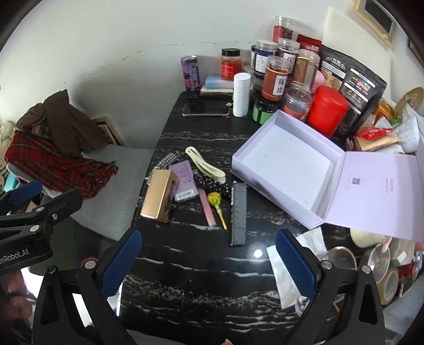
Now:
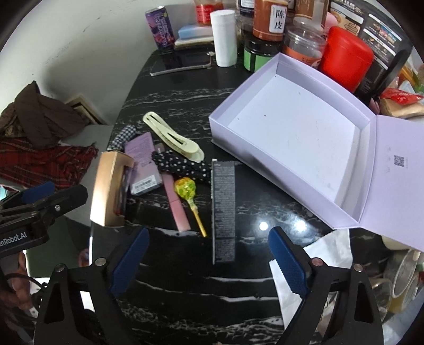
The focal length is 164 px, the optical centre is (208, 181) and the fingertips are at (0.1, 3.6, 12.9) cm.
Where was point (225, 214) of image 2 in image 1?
[240, 214]
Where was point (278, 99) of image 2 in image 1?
[275, 144]
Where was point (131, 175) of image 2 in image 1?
[175, 188]
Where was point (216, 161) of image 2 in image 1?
[236, 182]
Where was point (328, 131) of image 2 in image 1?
[309, 166]
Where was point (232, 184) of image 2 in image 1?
[244, 197]
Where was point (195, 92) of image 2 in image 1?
[218, 135]
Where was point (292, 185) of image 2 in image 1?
[281, 200]
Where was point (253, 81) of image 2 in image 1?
[260, 132]
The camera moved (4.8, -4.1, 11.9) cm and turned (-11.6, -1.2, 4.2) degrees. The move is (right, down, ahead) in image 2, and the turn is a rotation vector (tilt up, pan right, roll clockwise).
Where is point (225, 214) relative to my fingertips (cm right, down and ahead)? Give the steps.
In image 1: (240, 214)
Lens distortion: small
Corrected for the turn = (240, 214) rotated by (11.6, 1.2, -4.2) degrees = (244, 178)
Parallax in y = 178 − 214 = -36 px
Pixels from centre = 178 − 181 = -3 px
Depth = (focal length × move down − pixels from centre × move ahead) / parallax = (164 × (-4.1) − (-3) × 11.9) / (-36) = (-672.4 − (-35.7)) / (-36) = -636.7 / (-36) = 17.7 cm
Right of the camera = (x − centre x) × depth / focal length = (225 − 208) × 17.7 / 164 = 1.8 cm
Down from the camera = (y − centre y) × depth / focal length = (214 − 181) × 17.7 / 164 = 3.6 cm
Offset = (right, down, depth) − fingertips = (1.8, 3.6, 17.7) − (0.1, 3.6, 12.9) = (1.7, 0.0, 4.8) cm
Between the fingers? no
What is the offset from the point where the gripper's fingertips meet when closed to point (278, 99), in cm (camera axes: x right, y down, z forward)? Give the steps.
In image 1: (275, 144)
Lens distortion: too large to triangulate
Depth ≈ 24.2 cm
Right of the camera ≈ 12.2 cm
Down from the camera ≈ -14.3 cm
Offset = (right, down, depth) − fingertips = (12.2, -14.3, 24.2) − (0.1, 3.6, 12.9) = (12.1, -17.9, 11.3) cm
Between the fingers? no
